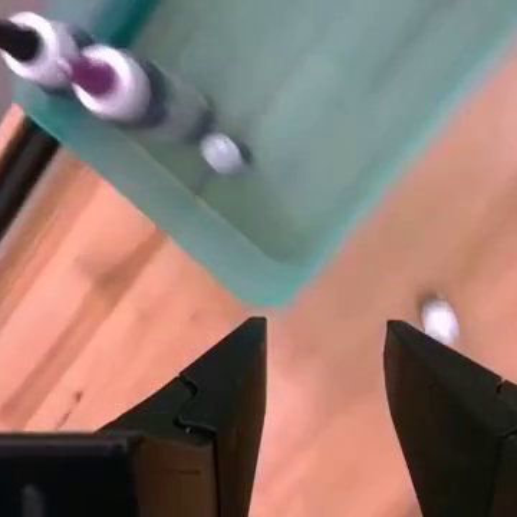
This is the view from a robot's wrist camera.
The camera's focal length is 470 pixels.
To look directly at the small bottle seen at <125, 91>, should a person sharing the camera's viewpoint turn right or left?
left
Relative to the small bottle seen at <125, 91>, is steering to the left a move toward or away from it?
toward
